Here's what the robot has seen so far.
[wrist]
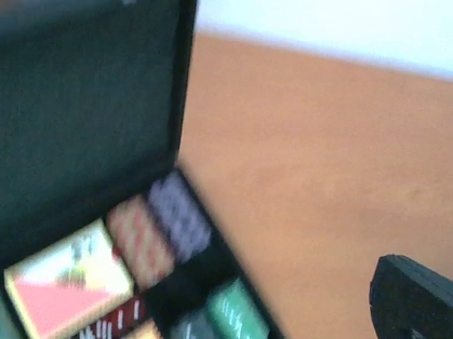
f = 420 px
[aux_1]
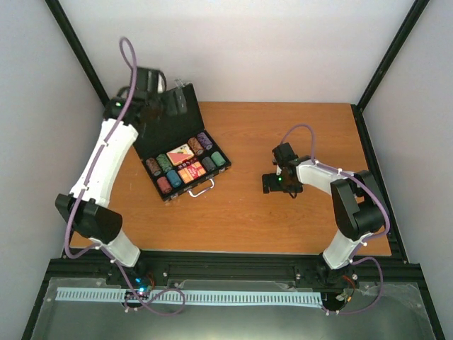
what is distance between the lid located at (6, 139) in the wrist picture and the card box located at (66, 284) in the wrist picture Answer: 15.4 cm
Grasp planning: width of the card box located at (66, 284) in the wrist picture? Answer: 9.5 cm
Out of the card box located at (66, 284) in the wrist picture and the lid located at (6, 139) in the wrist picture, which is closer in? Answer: the lid
